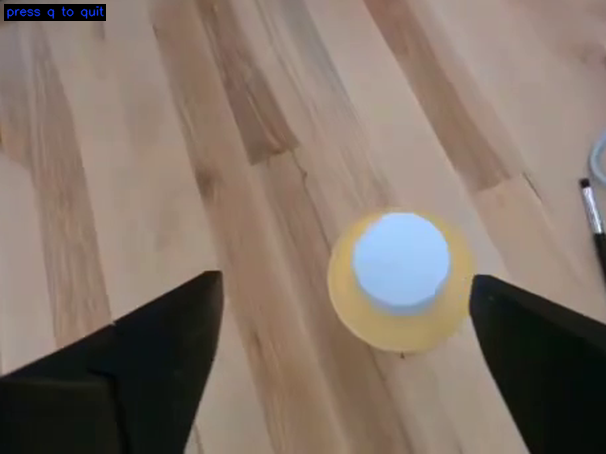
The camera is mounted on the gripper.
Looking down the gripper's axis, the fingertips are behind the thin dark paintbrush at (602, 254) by 13.8 cm.
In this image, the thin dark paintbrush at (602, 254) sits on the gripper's right.
